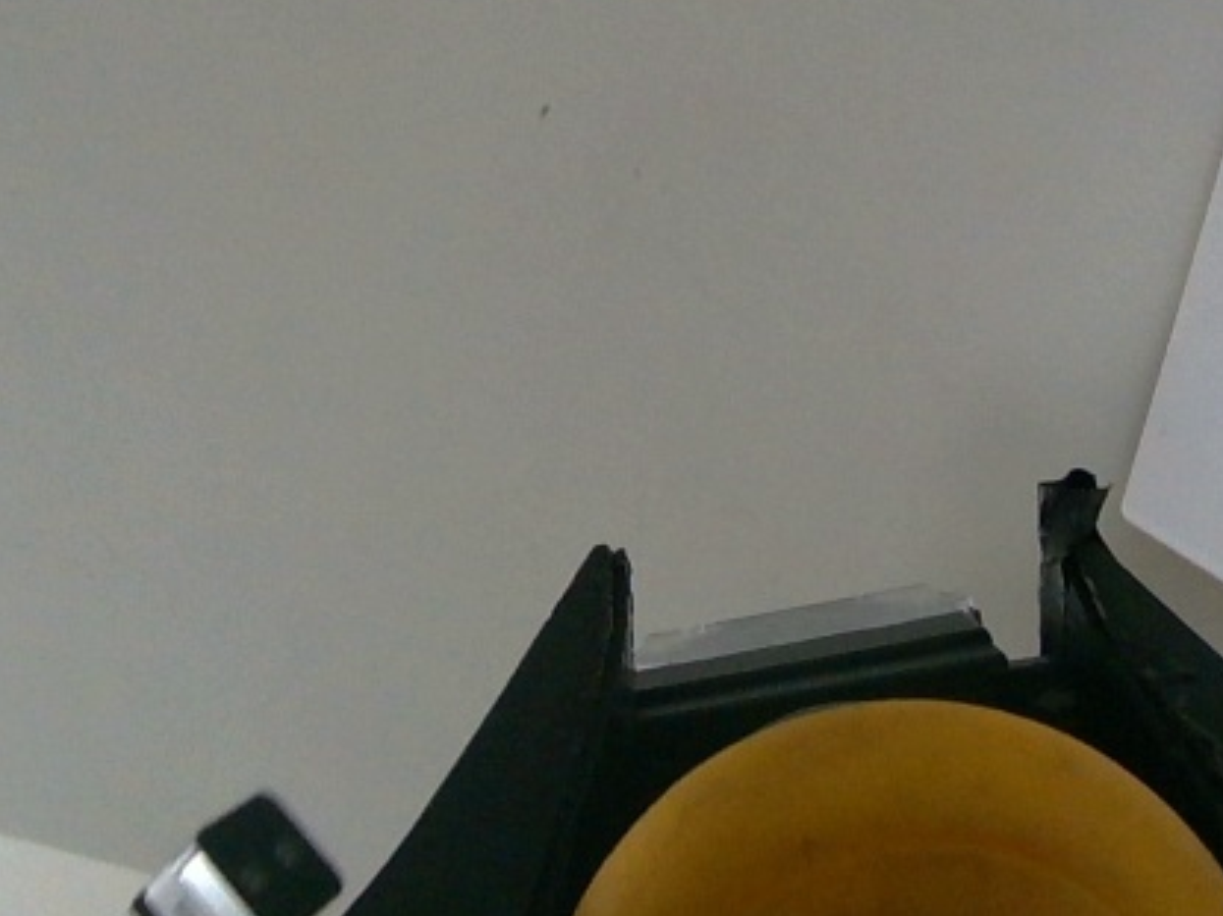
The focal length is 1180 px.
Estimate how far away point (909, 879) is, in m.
0.06
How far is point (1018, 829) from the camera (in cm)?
6.3
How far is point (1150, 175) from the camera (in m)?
0.72
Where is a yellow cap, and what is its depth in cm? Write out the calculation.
Pixel: (906, 849)
Edges: (617, 846), (1203, 846)
Apparent size = 1203 - 617 = 586 px
True size ≈ 3.3 cm
Depth = focal length · true size / apparent size = 1180 · 3.3 / 586 = 6.6 cm
